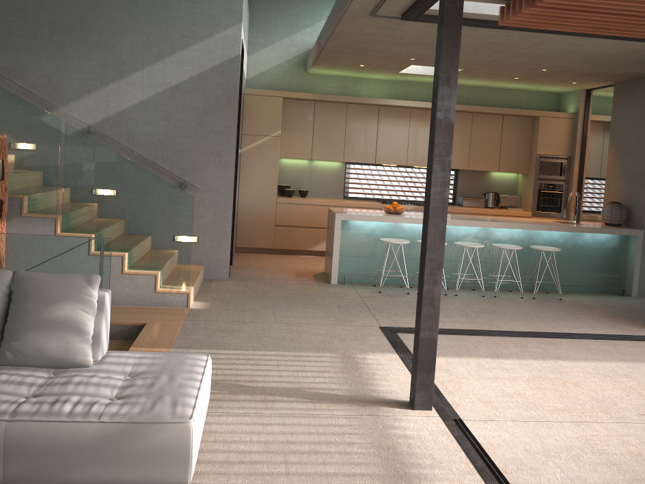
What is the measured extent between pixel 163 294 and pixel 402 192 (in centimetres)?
549

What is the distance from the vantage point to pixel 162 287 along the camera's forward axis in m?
6.13

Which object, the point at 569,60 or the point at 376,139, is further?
the point at 376,139

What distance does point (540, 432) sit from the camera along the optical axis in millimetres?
3841

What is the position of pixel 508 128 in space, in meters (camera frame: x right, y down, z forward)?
(3.09, -1.89, 9.92)

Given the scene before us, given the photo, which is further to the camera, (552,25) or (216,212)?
(216,212)

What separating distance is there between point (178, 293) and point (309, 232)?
150 inches

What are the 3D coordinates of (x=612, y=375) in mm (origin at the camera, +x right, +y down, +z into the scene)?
(2349, 1076, 4983)

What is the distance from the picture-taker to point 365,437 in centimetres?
358

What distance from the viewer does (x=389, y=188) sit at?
1042 centimetres

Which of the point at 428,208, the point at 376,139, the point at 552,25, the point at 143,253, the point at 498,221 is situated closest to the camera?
the point at 428,208

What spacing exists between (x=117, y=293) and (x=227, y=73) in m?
2.92

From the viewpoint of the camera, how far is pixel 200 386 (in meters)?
3.13

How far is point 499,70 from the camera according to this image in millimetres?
8283

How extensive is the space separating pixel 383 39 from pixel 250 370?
4.03 m

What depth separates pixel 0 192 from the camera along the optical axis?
5.58 m

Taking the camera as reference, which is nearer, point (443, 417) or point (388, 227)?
point (443, 417)

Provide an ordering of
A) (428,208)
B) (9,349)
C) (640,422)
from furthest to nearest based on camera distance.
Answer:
(640,422) > (428,208) > (9,349)

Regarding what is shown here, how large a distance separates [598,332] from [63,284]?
514cm

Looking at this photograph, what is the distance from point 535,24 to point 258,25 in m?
5.92

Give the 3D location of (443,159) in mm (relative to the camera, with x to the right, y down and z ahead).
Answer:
(760, -519, 3776)

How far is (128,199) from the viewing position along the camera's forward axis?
5970 mm

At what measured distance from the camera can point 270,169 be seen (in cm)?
941
